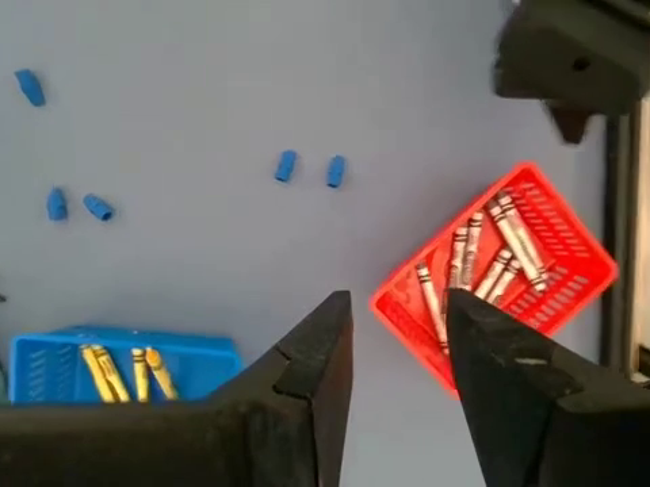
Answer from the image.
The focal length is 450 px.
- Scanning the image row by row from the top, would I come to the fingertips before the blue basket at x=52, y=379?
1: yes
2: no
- 1
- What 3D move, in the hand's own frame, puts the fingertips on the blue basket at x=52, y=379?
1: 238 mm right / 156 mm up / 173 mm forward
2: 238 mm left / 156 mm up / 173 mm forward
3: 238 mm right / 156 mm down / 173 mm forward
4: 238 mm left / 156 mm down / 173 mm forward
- 4
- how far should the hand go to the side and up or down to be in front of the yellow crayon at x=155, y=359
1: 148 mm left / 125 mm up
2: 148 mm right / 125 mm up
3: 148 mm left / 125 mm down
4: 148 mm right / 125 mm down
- 3
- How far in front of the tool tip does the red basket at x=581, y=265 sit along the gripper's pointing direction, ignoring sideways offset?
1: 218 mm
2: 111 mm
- 1
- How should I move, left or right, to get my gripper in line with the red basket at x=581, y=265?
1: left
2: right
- 2
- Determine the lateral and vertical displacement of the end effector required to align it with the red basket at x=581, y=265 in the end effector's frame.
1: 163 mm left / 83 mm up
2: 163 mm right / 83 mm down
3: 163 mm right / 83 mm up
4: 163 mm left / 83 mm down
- 2
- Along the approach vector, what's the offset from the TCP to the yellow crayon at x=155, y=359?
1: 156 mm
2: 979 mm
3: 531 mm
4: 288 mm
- 1
